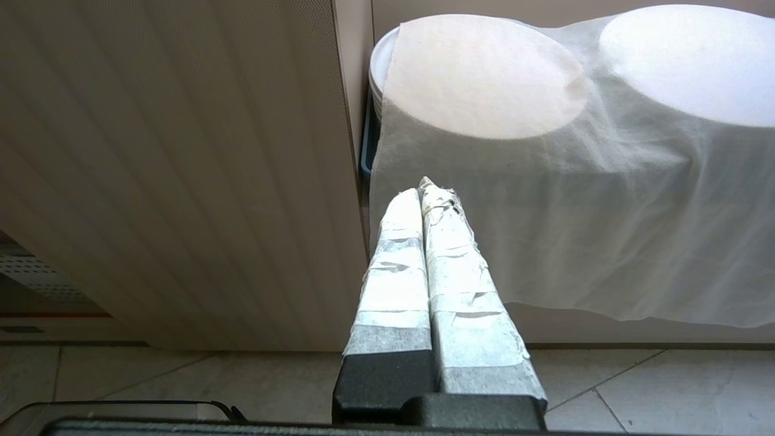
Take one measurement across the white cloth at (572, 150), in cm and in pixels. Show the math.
Real size ≈ 38.0 cm
Endpoints: (572, 25), (572, 308)
Size in pixels = 308 - 25 = 283 px
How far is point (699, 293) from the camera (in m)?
0.514
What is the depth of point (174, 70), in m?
0.279
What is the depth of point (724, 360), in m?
0.688
